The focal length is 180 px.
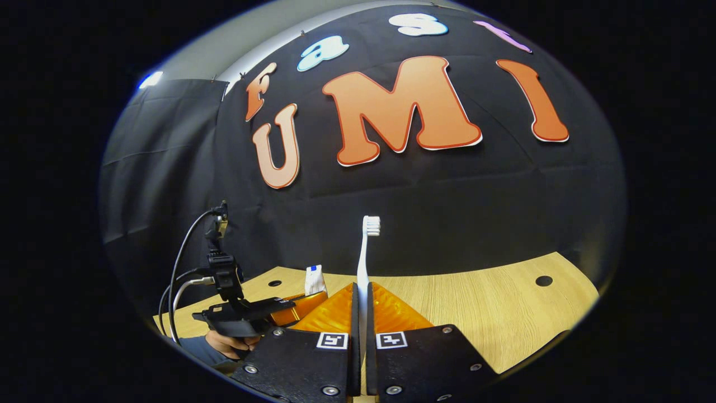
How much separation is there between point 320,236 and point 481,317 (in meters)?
0.51

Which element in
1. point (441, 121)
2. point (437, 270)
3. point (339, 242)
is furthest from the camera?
point (339, 242)

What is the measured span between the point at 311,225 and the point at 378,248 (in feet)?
0.77

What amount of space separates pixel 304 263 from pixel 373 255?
301 mm

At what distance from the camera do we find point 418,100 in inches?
12.60

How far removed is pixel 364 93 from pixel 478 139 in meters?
0.30

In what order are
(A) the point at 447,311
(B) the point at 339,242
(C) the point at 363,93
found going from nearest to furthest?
(A) the point at 447,311 < (C) the point at 363,93 < (B) the point at 339,242

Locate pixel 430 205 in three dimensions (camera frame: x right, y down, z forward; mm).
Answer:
(163, -4, 393)

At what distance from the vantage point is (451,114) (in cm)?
29.9

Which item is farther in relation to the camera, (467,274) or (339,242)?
(339,242)

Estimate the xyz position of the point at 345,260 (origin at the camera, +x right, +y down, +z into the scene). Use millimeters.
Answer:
(-46, 195, 545)

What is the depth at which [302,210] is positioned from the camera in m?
0.57

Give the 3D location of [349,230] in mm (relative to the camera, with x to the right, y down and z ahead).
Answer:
(-31, 79, 508)

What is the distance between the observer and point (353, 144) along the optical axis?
16.64 inches

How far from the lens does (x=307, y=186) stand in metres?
0.53

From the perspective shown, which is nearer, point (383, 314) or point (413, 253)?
point (383, 314)

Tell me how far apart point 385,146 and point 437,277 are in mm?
412

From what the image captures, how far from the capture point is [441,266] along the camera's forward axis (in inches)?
16.85

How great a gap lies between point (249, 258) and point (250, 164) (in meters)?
0.53

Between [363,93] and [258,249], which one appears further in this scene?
[258,249]

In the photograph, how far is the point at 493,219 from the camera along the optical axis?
334mm

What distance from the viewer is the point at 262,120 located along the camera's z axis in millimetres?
576

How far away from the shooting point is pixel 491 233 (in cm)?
34.4
